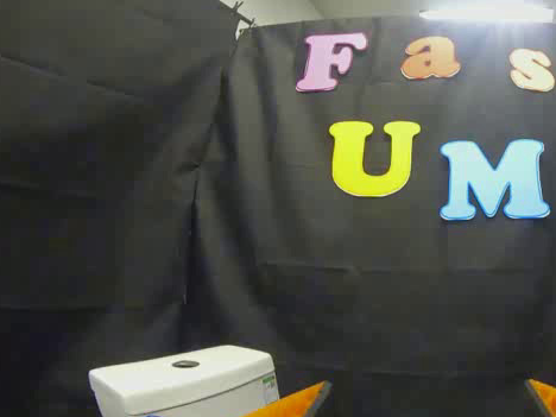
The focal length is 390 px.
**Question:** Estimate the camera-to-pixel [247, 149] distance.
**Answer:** 58.5 inches.

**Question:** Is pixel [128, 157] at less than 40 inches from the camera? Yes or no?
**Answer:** No.

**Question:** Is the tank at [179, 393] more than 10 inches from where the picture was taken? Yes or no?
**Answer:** Yes.

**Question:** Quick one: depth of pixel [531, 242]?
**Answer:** 38.6 inches.

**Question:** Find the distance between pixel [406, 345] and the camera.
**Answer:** 41.6 inches.

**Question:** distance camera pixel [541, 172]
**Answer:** 41.1 inches.

